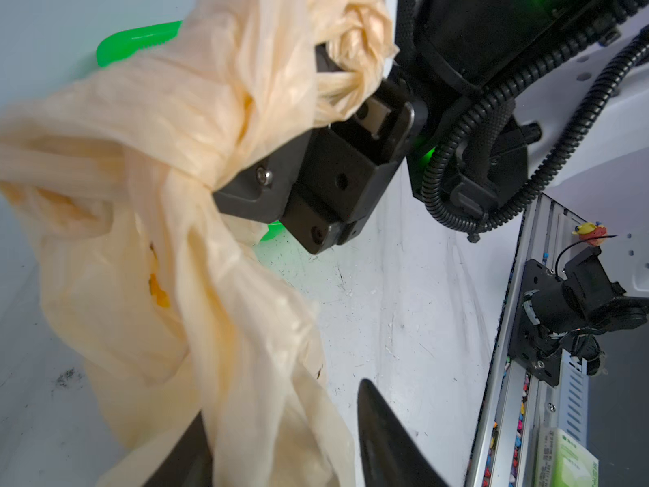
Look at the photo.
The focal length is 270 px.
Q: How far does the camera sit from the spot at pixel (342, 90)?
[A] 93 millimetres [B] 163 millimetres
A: [A] 93 millimetres
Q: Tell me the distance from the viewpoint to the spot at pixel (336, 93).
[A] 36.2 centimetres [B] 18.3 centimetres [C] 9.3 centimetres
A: [C] 9.3 centimetres
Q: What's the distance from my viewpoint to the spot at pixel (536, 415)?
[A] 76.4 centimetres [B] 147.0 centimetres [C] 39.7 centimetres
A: [C] 39.7 centimetres
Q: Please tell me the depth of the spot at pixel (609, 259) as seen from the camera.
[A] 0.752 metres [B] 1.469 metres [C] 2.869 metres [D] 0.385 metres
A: [D] 0.385 metres
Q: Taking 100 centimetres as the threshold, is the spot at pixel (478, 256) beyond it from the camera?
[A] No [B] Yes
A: [A] No
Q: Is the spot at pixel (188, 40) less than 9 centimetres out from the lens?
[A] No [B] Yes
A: [B] Yes
